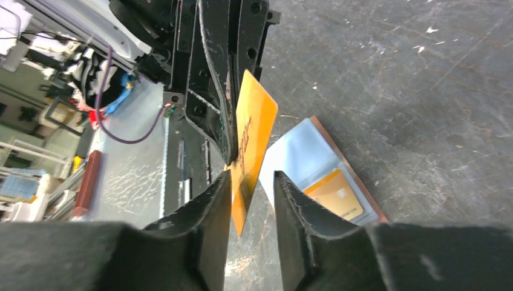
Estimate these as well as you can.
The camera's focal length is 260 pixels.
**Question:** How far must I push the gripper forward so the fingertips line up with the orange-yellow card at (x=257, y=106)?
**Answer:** 1.8 cm

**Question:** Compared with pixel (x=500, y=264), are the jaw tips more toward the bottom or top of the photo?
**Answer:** Top

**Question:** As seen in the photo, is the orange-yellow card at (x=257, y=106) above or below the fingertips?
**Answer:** Above

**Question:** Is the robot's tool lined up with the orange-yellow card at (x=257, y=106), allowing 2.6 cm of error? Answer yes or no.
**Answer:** No

